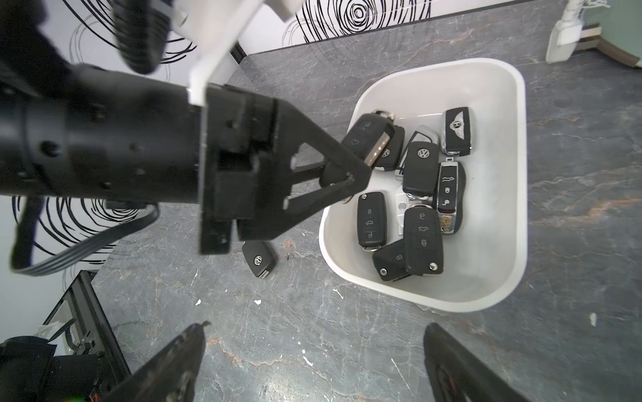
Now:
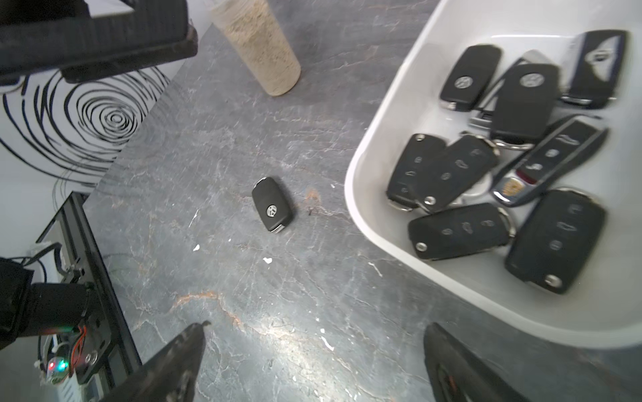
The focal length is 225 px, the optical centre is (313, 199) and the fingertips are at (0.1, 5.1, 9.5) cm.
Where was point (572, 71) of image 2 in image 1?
[444, 135]
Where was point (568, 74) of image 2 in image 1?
[443, 137]
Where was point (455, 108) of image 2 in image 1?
[385, 169]
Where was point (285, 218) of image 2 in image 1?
[268, 264]
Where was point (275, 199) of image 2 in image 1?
[260, 250]
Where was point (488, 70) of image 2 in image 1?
[398, 142]
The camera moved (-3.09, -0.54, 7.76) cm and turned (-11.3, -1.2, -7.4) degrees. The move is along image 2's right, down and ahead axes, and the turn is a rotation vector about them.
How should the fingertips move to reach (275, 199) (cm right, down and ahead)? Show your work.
Match in image 1: (260, 250)
Lens distortion: small
Corrected for the turn = (260, 250) rotated by (11.3, 1.2, 7.4) degrees = (263, 198)
Parallax in x = 263 - 275 = -12 px
Pixels from centre = 263 - 313 = -50 px
Depth = (focal length × move right - pixels from centre × move ahead) / parallax = (225 × (-3.09) - (-50) × 7.76) / (-12) = (-695.25 - (-388)) / (-12) = -307.25 / (-12) = 25.6 cm
Right of the camera = (x - centre x) × depth / focal length = (275 - 313) × 25.6 / 225 = -4.3 cm
Down from the camera = (y - centre y) × depth / focal length = (199 - 199) × 25.6 / 225 = 0.0 cm
Offset = (right, down, depth) - fingertips = (-4.3, 0.0, 25.6) - (0.1, 5.1, 9.5) = (-4.4, -5.1, 16.1) cm
Between the fingers? no
